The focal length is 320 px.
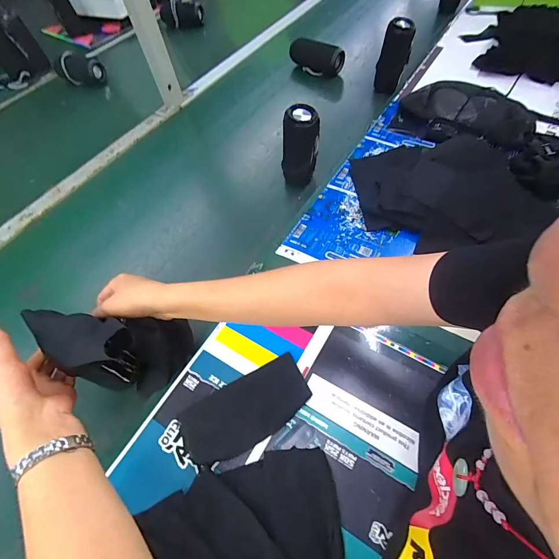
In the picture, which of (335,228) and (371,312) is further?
(335,228)

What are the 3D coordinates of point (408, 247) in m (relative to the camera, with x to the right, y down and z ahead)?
(0.217, -0.054, 0.548)

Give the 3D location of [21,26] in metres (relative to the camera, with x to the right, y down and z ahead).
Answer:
(-0.738, -0.724, 0.929)

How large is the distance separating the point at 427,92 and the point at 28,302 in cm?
89.2

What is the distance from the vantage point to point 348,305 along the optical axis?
347 mm

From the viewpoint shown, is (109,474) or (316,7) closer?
(109,474)

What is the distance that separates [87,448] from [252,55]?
1.034 meters

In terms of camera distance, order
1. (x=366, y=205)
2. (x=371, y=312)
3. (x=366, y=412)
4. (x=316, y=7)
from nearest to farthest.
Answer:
1. (x=371, y=312)
2. (x=366, y=412)
3. (x=366, y=205)
4. (x=316, y=7)

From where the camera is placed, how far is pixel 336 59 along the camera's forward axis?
0.842 metres

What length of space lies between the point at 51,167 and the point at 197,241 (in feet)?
2.616

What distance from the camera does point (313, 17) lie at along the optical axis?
110.7 cm

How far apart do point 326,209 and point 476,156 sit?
27.7 cm

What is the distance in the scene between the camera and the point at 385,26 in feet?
3.456

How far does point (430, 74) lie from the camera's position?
85.5cm

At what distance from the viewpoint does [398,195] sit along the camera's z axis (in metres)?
0.560

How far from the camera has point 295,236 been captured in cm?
58.8

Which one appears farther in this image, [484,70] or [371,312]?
[484,70]

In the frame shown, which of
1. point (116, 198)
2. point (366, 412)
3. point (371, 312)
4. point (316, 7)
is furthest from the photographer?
point (316, 7)

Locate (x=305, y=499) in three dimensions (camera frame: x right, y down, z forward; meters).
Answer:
(0.030, 0.247, 0.365)

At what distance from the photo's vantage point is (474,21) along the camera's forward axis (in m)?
0.875

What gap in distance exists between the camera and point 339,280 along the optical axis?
0.348m

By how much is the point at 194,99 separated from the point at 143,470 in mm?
871

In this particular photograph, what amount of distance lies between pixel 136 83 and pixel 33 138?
366 mm
